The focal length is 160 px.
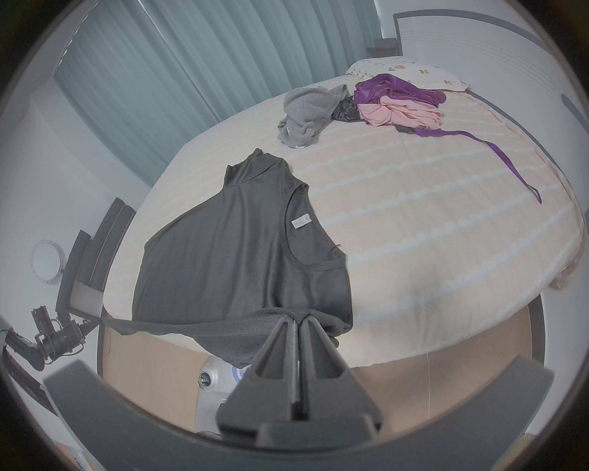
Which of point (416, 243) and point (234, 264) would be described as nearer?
point (416, 243)

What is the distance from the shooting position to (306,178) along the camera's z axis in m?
0.335

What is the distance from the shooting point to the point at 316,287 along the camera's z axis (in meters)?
0.210

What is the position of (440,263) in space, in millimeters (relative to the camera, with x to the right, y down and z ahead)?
(200, 38, 168)

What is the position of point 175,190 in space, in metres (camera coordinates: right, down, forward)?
(-0.543, -0.206, 0.607)

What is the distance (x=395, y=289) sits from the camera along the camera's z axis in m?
0.177

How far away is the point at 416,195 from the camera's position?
0.227 meters

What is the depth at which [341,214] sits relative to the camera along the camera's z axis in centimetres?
26.2

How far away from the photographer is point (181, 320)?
25.2 cm

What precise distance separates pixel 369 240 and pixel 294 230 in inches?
4.85

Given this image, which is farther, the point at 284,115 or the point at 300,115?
the point at 284,115

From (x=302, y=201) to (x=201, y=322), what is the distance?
292 millimetres

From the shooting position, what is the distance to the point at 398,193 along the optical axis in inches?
9.49

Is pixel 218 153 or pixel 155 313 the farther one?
pixel 218 153

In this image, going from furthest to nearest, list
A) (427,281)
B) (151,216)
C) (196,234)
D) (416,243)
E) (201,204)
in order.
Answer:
(151,216)
(201,204)
(196,234)
(416,243)
(427,281)

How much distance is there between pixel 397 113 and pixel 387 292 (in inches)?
17.20

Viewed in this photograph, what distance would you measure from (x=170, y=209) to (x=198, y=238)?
320 mm

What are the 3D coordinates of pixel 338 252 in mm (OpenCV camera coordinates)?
(65, 25, 226)

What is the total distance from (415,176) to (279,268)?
11.80 inches

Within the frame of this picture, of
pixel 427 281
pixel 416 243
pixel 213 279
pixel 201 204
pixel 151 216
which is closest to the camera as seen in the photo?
pixel 427 281

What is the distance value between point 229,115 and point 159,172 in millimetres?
1380

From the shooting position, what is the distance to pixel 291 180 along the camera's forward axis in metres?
0.330

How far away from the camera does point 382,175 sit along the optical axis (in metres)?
0.272
